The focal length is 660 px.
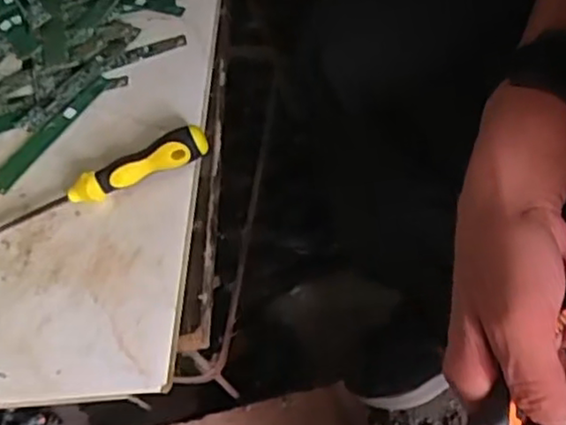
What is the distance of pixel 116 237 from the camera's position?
412 millimetres

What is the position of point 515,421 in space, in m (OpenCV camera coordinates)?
(0.099, 0.088, 0.270)

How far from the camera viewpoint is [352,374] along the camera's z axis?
2.464ft

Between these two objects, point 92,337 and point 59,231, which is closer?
point 92,337

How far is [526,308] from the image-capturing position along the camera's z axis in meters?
0.254

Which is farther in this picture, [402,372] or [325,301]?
[325,301]

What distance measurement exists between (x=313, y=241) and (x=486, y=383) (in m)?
0.541

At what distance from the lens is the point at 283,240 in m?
0.817

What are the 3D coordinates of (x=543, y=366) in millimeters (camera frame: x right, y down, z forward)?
(105, 62, 254)

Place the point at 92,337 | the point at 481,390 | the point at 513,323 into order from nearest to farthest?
the point at 513,323
the point at 481,390
the point at 92,337

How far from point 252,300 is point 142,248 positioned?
0.458 meters

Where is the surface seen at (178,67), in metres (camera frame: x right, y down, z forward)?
(-0.069, -0.101, 0.469)

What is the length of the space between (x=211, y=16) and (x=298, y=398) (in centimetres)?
38.5

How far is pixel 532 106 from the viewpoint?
11.91 inches

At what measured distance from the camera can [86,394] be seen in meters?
0.365

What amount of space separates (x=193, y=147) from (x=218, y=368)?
0.998 feet

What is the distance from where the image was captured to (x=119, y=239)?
16.17 inches

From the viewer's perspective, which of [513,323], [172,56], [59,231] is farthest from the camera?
[172,56]

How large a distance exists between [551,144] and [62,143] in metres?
0.311

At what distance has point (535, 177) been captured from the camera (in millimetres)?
285

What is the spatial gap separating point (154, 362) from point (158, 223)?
0.276 ft

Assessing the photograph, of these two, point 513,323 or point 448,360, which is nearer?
point 513,323

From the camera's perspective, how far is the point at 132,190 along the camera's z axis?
42.2cm
